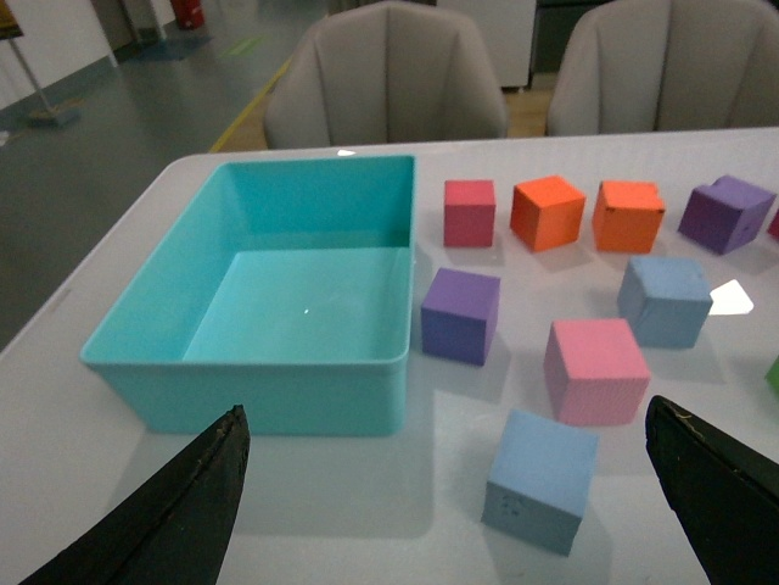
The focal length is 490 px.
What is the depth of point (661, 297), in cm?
40.8
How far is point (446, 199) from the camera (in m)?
0.56
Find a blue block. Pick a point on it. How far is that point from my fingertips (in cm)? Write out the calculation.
Where the fingertips would meet: at (432, 401), depth ≈ 10.2 cm
Blue block: at (662, 301), depth ≈ 40.9 cm
Ahead = object depth − fingertip depth = 40.9 − 10.2 = 30.7 cm
Right of the fingertips ≈ 22.3 cm
Down from the fingertips ≈ -2.0 cm
Total distance = √(ahead² + right² + down²) = √(30.7² + 22.3² + (-2.0)²) = 38.0 cm
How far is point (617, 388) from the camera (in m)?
0.36
